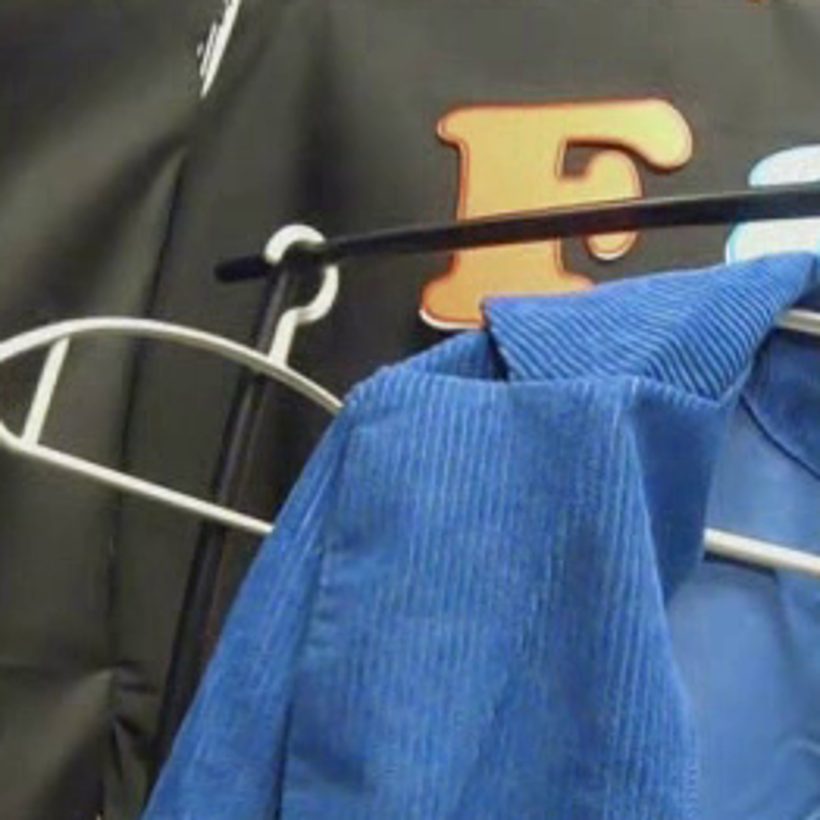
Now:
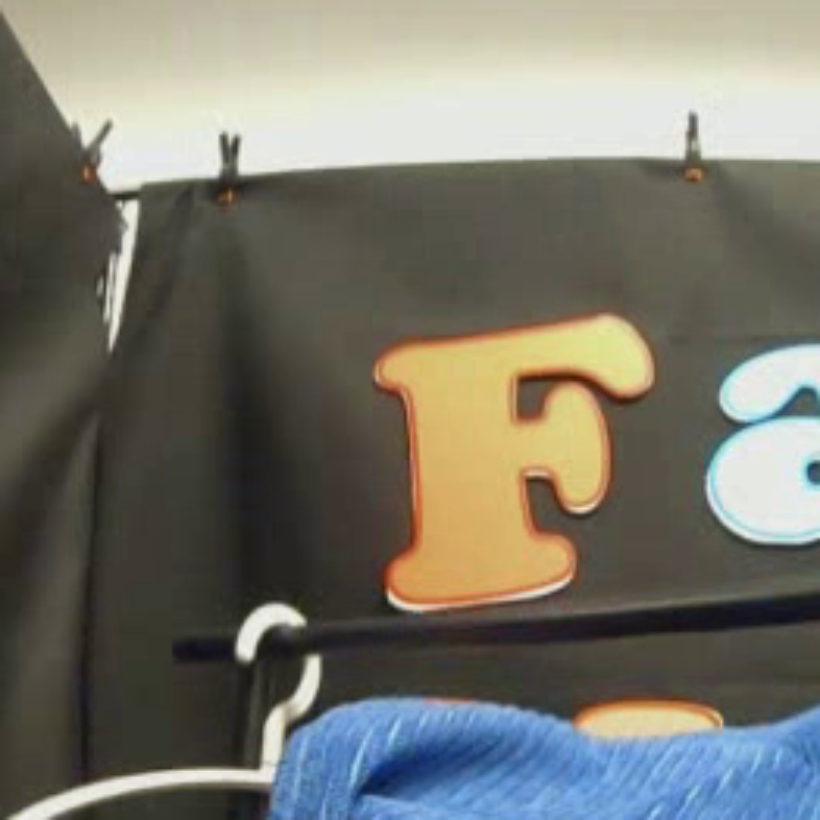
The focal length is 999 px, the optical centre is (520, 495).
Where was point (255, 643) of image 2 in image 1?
[282, 251]
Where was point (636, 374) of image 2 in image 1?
[676, 149]
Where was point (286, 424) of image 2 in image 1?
[352, 169]
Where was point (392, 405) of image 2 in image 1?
[450, 155]
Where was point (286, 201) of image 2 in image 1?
out of view
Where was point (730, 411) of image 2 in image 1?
[759, 190]
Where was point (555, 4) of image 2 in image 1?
out of view
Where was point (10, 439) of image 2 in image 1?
[102, 160]
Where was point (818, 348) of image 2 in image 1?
out of view
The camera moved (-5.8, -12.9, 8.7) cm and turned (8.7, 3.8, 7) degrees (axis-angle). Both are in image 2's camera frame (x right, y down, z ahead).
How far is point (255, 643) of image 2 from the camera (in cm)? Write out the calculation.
Same point in image 1: (282, 251)
Lens distortion: too large to triangulate
Estimated depth ≈ 44.5 cm
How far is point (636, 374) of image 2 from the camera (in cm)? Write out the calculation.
Same point in image 1: (676, 149)
Lens distortion: too large to triangulate
Estimated depth ≈ 95.7 cm
